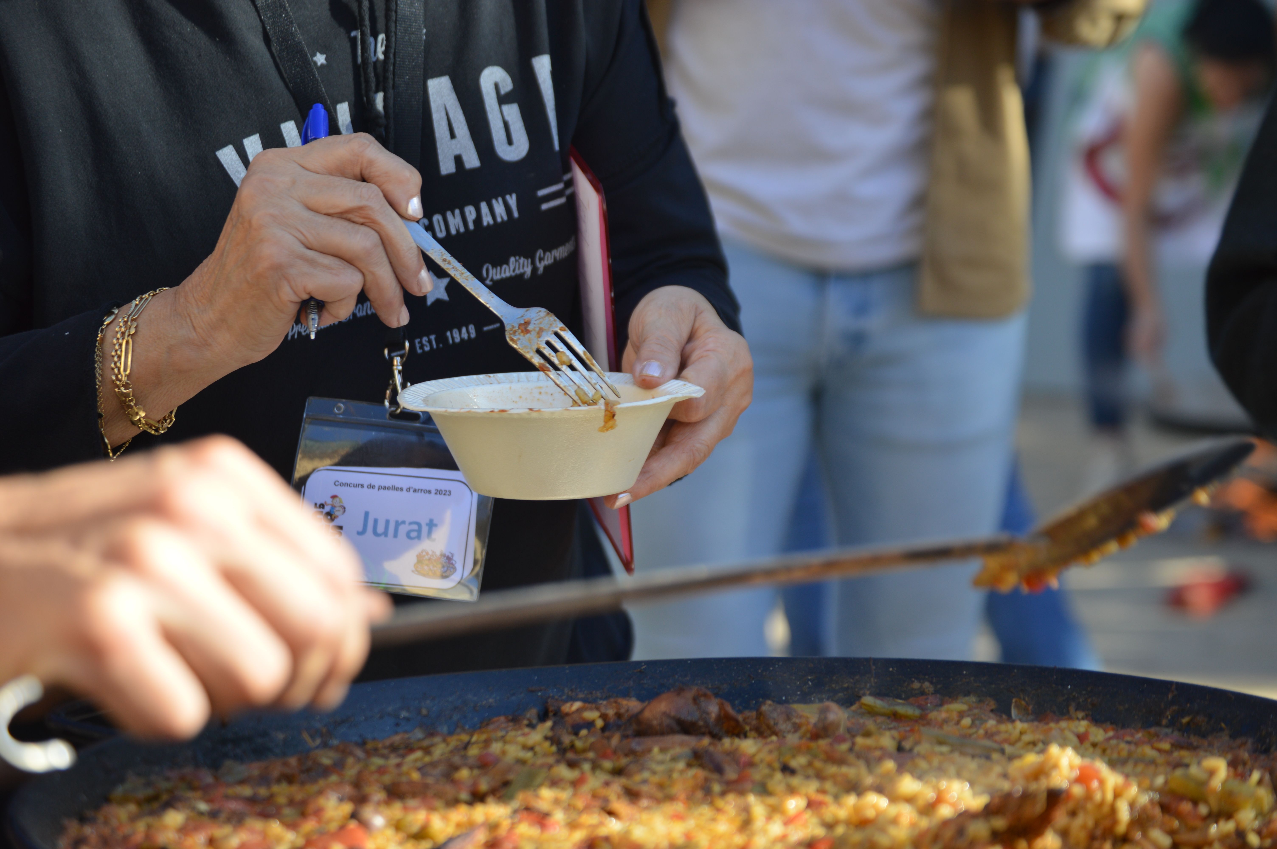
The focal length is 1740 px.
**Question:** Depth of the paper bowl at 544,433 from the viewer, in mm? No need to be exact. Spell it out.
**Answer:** eight hundred sixty-nine millimetres

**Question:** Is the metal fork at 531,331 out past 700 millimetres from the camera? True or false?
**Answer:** true

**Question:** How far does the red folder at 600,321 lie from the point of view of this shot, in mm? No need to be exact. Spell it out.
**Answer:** one thousand forty-three millimetres

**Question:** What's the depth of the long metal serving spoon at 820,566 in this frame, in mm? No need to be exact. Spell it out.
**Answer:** seven hundred twenty-three millimetres

